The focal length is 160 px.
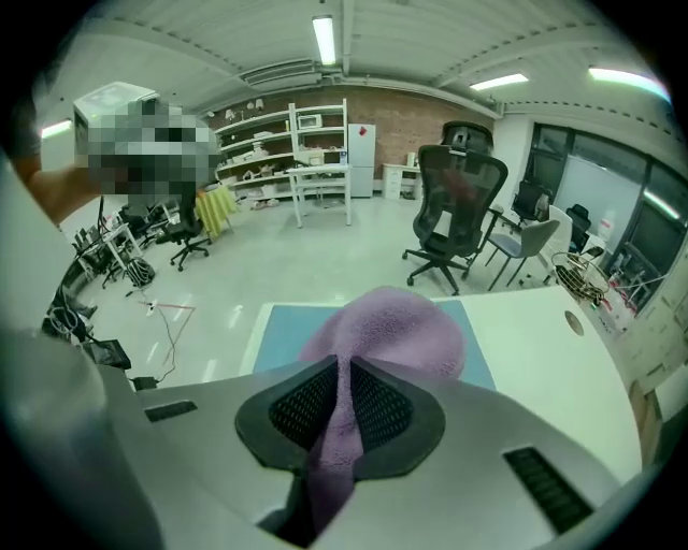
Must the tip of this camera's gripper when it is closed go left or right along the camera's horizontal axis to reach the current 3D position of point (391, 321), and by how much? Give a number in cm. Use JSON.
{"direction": "right", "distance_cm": 4.5}

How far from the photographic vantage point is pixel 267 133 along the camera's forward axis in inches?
92.12

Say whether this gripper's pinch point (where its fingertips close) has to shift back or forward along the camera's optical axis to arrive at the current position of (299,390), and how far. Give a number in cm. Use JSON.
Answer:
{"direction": "back", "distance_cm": 3.7}

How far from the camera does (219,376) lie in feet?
2.44

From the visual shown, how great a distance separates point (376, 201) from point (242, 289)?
2.97 m

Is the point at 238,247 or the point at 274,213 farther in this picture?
the point at 274,213

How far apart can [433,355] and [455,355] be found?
0.02m

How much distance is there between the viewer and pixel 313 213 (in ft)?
8.61

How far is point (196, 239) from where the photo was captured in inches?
80.69

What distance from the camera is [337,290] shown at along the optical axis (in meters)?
1.29

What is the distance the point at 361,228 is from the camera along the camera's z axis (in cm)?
215.9

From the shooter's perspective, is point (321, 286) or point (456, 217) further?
point (321, 286)

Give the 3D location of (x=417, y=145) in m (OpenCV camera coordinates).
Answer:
(1.709, -3.063, 2.952)

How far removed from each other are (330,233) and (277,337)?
1.99 metres

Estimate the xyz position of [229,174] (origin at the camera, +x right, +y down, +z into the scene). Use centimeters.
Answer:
(-268.9, -241.9, 295.7)

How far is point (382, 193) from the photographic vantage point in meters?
3.52

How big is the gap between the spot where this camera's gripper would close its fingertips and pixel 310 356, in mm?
25

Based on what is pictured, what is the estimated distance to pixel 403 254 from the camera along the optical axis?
157.6 cm

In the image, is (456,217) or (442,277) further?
(442,277)

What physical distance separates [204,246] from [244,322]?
175.8cm

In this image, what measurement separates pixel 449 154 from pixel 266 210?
3195 millimetres

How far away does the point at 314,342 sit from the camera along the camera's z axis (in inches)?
4.89

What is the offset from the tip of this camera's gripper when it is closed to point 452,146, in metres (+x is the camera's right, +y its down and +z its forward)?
(0.558, -0.721, 0.493)

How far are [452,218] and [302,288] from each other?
1196mm

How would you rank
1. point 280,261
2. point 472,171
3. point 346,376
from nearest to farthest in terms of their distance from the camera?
point 346,376, point 472,171, point 280,261

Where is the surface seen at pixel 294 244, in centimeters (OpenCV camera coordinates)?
(-59.2, -39.0, 185.2)

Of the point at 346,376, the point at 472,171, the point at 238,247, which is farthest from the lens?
the point at 238,247
